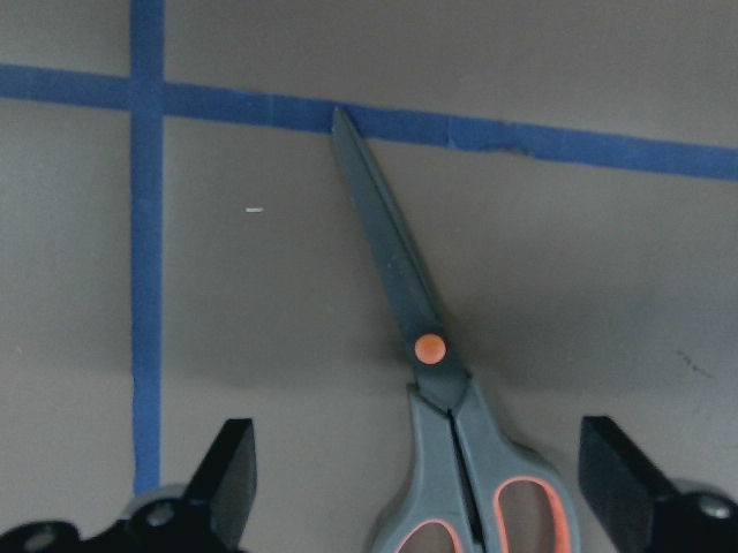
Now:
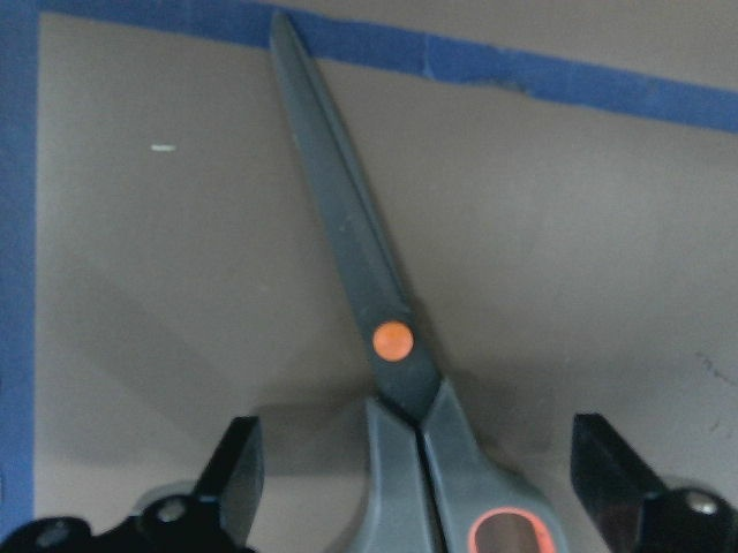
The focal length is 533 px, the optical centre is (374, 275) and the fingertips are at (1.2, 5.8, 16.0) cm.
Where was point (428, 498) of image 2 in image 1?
[460, 469]
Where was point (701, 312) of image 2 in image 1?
[680, 319]
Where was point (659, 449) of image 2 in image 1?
[651, 432]
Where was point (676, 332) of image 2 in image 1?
[659, 335]
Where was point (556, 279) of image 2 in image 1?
[558, 296]
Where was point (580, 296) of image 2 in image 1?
[578, 309]
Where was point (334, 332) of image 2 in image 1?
[383, 335]
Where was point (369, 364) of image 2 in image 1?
[412, 365]
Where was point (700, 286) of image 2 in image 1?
[678, 298]
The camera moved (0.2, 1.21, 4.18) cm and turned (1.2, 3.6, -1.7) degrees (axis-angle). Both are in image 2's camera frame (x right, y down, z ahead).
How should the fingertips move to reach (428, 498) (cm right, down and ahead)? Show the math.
Same point in image 1: (460, 469)
Lens distortion: small
With the camera's turn undone = (460, 469) rotated by (-1.2, -3.6, 1.7) degrees = (421, 482)
Parallax in y = 482 - 498 = -16 px
Pixels from centre = 482 - 275 = 207 px
Depth = (focal length * move down - pixels from centre * move ahead) / parallax = (533 * 1.21 - 207 * 4.18) / (-16) = (644.93 - 865.26) / (-16) = -220.33 / (-16) = 13.8 cm
Right of the camera = (x - centre x) * depth / focal length = (428 - 374) * 13.8 / 533 = 1.4 cm
Down from the camera = (y - centre y) * depth / focal length = (498 - 275) * 13.8 / 533 = 5.8 cm
Offset = (right, down, depth) - fingertips = (1.4, 5.8, 13.8) - (1.2, 5.8, 16.0) = (0.2, 0.0, -2.2) cm
Between the fingers? yes
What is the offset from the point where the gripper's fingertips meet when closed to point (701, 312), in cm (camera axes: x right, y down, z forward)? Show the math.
Same point in image 1: (680, 319)
Lens distortion: small
With the camera's turn undone = (680, 319) rotated by (-1.2, -3.6, 1.7) degrees = (636, 337)
Parallax in x = 636 - 701 = -65 px
Pixels from centre = 636 - 374 = 262 px
Depth = (focal length * move right - pixels from centre * move ahead) / parallax = (533 * 0.2 - 262 * 4.18) / (-65) = (106.6 - 1095.16) / (-65) = -988.56 / (-65) = 15.2 cm
Right of the camera = (x - centre x) * depth / focal length = (701 - 374) * 15.2 / 533 = 9.3 cm
Down from the camera = (y - centre y) * depth / focal length = (312 - 275) * 15.2 / 533 = 1.1 cm
Offset = (right, down, depth) - fingertips = (9.3, 1.1, 15.2) - (1.2, 5.8, 16.0) = (8.1, -4.7, -0.8) cm
Between the fingers? no
